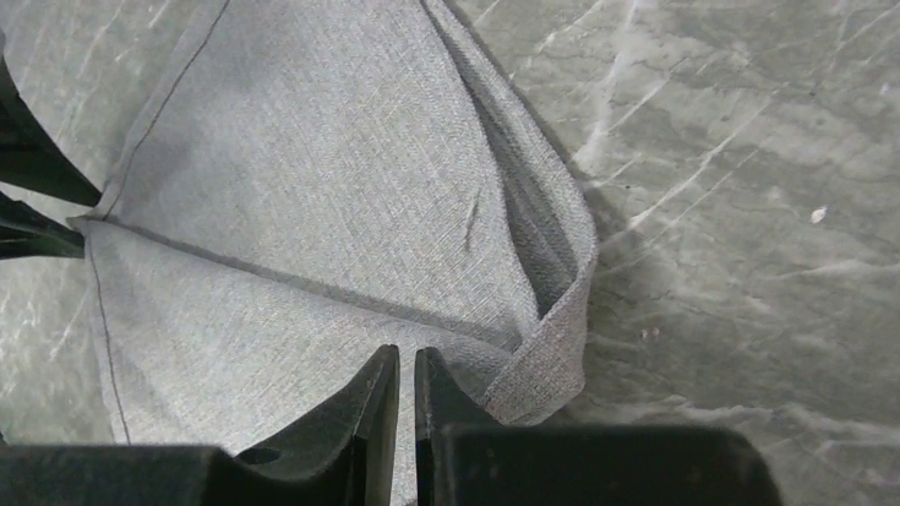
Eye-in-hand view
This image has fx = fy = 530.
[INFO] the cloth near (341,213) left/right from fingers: 28 mm to the left
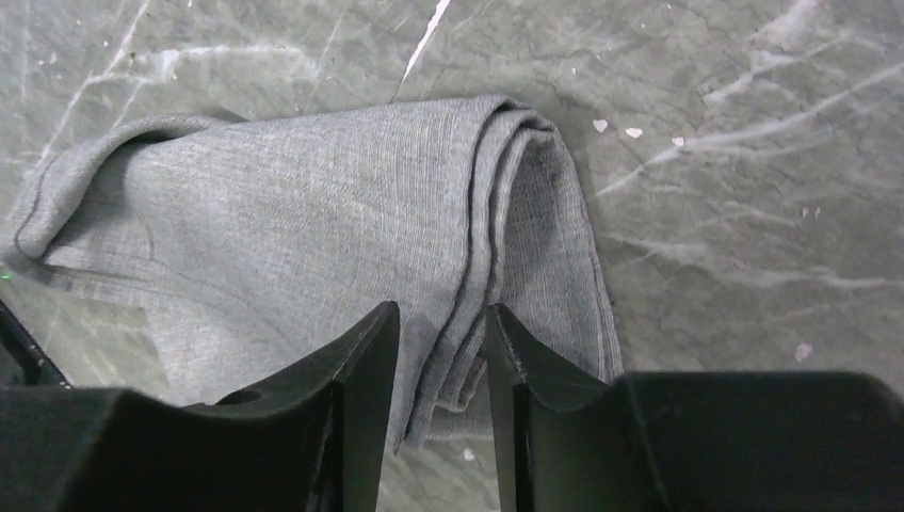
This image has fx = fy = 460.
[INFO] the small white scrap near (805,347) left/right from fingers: 111 mm to the right
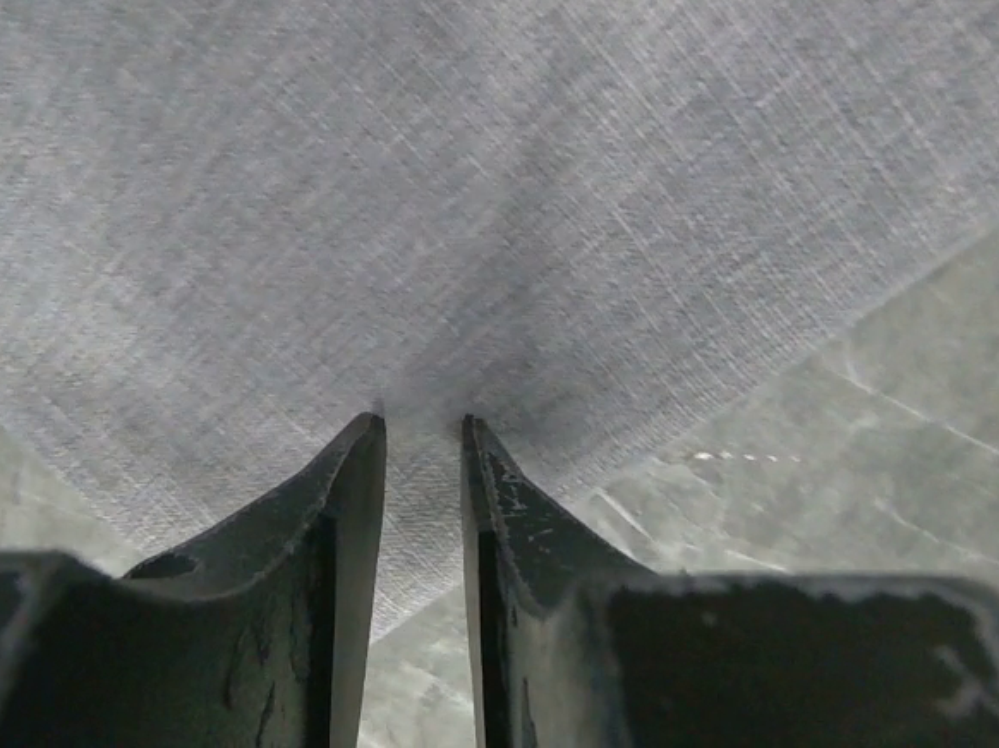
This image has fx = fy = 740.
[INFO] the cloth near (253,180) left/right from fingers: 29 mm to the left
